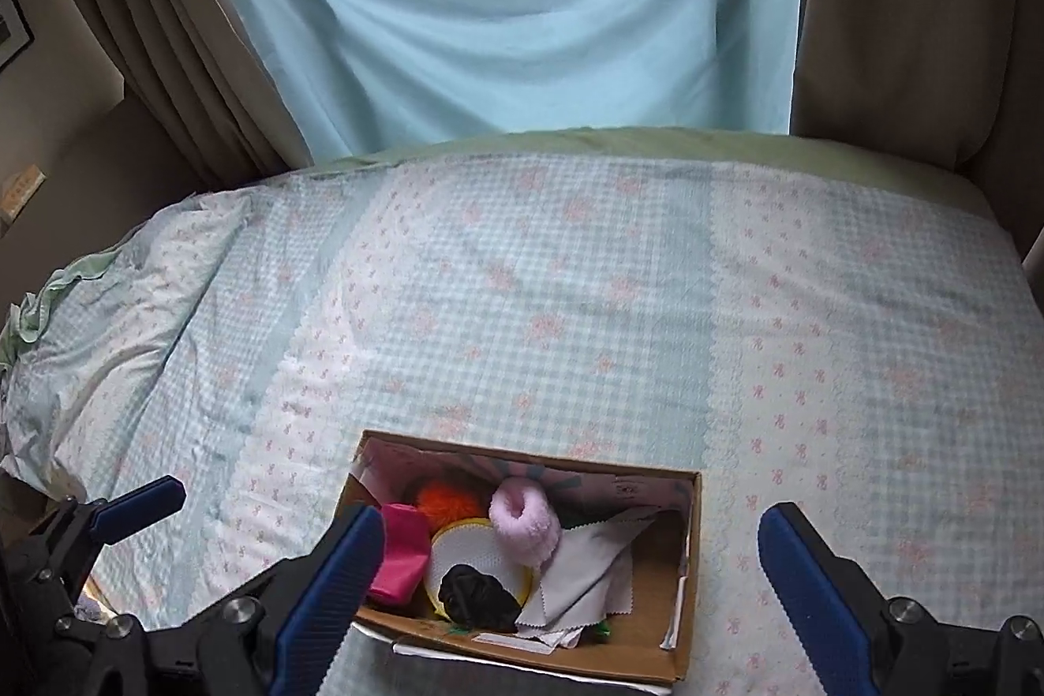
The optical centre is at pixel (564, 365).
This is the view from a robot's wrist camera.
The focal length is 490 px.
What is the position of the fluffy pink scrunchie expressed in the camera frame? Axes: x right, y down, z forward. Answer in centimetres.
-3.5, 12.0, 38.8
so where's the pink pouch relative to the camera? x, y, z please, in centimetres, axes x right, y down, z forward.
-15.3, 16.9, 42.4
